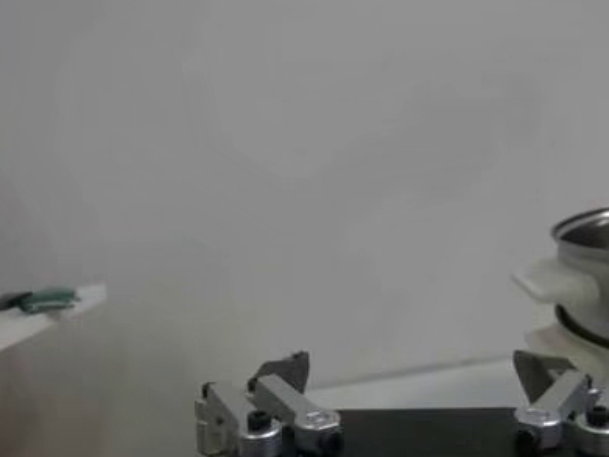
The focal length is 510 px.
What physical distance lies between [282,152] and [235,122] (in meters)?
0.074

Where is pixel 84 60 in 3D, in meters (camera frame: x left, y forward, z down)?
(0.289, 0.742, -0.225)

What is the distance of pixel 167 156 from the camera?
741 millimetres

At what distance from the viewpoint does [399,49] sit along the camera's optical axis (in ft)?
2.191

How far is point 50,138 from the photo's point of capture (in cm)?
76.6

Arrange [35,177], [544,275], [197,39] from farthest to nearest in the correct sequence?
[35,177] → [197,39] → [544,275]

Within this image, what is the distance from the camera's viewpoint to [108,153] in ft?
2.476

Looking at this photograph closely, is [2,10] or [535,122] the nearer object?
[535,122]

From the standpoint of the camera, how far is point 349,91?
27.03 inches

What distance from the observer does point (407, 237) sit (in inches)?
27.55

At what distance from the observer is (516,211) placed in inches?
26.36

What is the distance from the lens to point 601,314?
1.112 ft

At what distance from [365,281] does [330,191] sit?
135 millimetres

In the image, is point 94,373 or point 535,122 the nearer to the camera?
point 535,122

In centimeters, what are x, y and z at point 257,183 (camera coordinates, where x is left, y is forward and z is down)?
(6.1, 72.5, -6.2)

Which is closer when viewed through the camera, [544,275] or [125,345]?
[544,275]

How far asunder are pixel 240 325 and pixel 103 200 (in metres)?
0.257

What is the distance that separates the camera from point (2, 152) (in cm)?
78.0

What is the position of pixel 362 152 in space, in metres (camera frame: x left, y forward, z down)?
(-0.080, 0.695, -0.103)

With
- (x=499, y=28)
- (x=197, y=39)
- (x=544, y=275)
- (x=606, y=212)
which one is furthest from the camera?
(x=197, y=39)

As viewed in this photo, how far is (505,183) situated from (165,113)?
47.1cm

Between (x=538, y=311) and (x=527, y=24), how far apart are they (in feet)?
1.277

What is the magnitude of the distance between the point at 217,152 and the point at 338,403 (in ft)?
1.228
